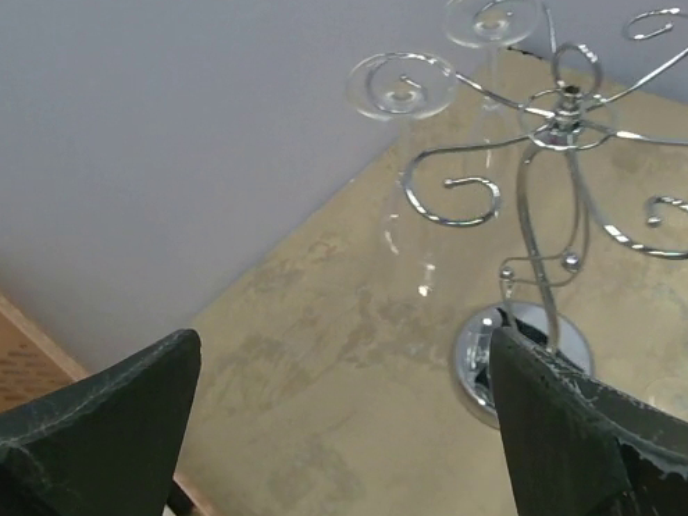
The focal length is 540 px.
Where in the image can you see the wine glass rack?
(555, 192)

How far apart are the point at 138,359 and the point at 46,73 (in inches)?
15.77

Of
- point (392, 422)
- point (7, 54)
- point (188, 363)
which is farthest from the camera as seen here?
point (392, 422)

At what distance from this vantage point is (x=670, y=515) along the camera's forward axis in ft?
0.194

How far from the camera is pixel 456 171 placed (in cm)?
76.1

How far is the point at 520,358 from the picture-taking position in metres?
0.120

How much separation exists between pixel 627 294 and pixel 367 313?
298mm

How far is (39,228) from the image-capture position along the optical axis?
19.12 inches

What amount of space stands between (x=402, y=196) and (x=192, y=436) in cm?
40.0

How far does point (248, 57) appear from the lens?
565 mm

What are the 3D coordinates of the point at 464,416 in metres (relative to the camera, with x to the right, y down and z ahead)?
(0.122, 0.159, 0.539)

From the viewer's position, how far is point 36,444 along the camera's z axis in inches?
3.08

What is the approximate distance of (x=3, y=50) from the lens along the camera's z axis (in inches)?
15.94

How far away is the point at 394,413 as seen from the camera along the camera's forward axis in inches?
21.75

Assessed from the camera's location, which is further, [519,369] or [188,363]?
[188,363]

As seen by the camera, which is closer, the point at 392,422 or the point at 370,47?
the point at 392,422

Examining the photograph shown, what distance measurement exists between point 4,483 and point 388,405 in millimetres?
511

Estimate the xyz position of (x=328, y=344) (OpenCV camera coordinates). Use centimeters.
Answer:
(-1.6, 9.7, 61.6)
